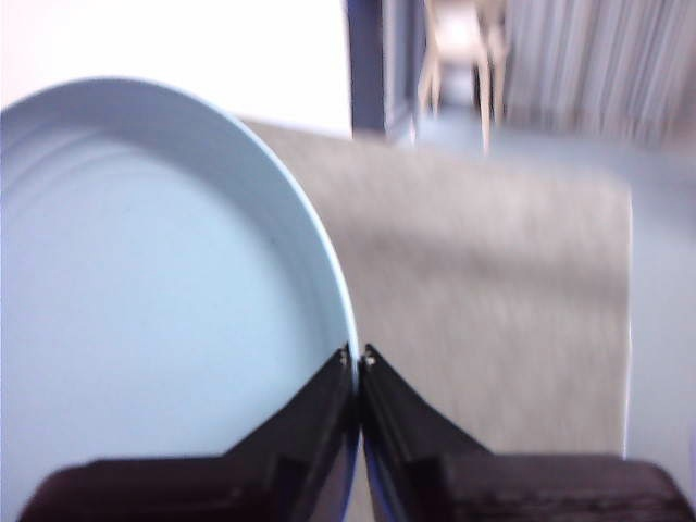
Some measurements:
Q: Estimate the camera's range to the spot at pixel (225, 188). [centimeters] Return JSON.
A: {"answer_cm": 16.7}
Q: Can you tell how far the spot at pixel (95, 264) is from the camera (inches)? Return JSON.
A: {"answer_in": 6.9}
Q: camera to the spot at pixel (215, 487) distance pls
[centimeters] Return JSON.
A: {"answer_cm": 5.4}
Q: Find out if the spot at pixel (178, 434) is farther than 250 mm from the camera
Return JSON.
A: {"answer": false}
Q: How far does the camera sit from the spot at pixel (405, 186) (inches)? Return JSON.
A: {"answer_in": 29.4}
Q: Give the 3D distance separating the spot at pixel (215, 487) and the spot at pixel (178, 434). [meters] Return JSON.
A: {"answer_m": 0.127}
